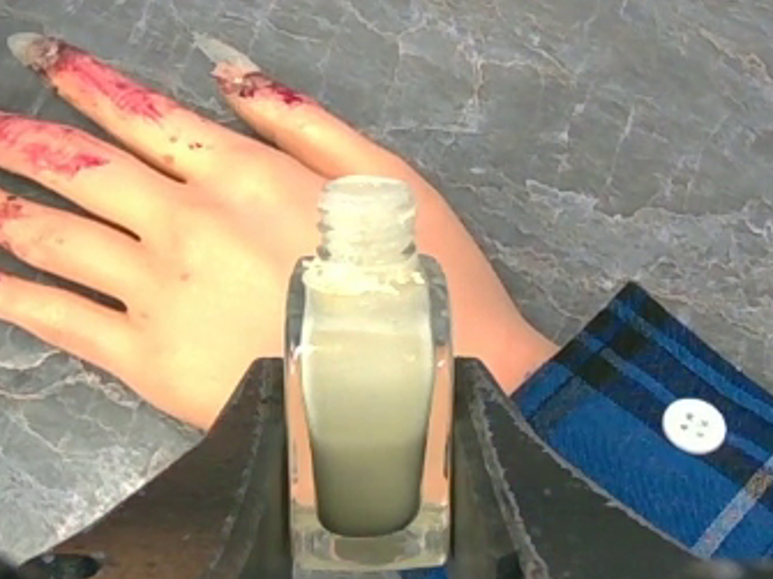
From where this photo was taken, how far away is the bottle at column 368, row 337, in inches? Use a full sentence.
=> The camera is separated from the bottle at column 368, row 337 by 5 in.
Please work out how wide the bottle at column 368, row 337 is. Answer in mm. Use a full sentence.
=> The bottle at column 368, row 337 is approximately 21 mm in width.
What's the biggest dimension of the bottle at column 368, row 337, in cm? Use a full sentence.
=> At its longest, the bottle at column 368, row 337 measures roughly 5 cm.
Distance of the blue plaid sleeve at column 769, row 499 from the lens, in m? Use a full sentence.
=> The blue plaid sleeve at column 769, row 499 sits 0.19 m from the camera.
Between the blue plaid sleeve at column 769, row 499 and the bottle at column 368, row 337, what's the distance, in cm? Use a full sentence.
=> Going straight from the blue plaid sleeve at column 769, row 499 to the bottle at column 368, row 337 covers 11 cm.
